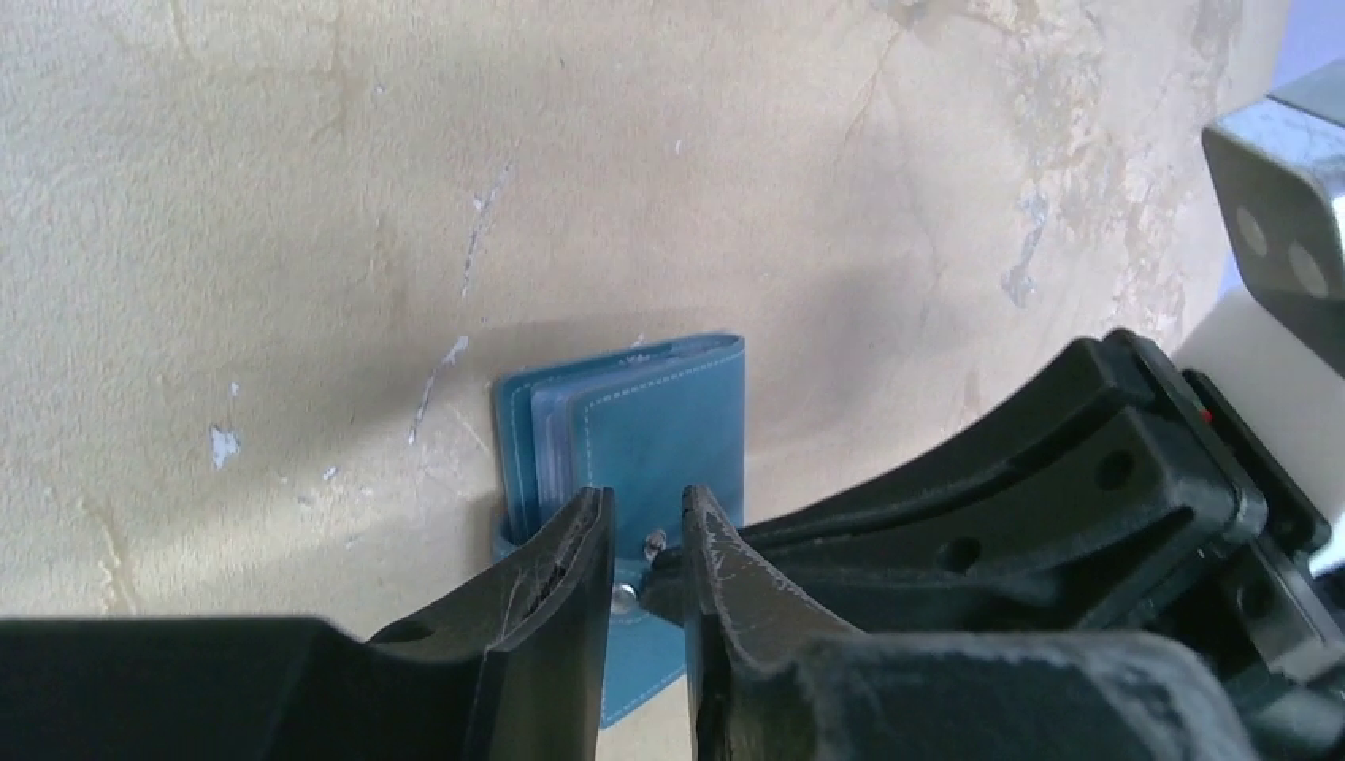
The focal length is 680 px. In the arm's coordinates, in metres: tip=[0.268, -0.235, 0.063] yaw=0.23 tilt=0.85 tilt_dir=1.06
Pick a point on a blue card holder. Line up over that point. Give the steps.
Blue card holder: at (624, 420)
Going straight down, the gripper lands at: (568, 458)
Error right in the picture ~ 0.016 m
Error up in the picture ~ 0.008 m
Picture right, in the arm's axes = (cos(yaw), sin(yaw)) = (cos(0.23), sin(0.23)) = (0.974, 0.228)
Picture up, in the arm's axes = (-sin(yaw), cos(yaw)) = (-0.228, 0.974)
Move = error right * picture right + error up * picture up = 0.016 * (0.974, 0.228) + 0.008 * (-0.228, 0.974) = (0.014, 0.011) m
Target = tip + move = (0.268, -0.235) + (0.014, 0.011) = (0.282, -0.224) m
Length of the move = sqrt(0.014**2 + 0.011**2) = 0.018 m
Lined up before the move (within 0.02 m)? 0.018 < 0.02, so yes
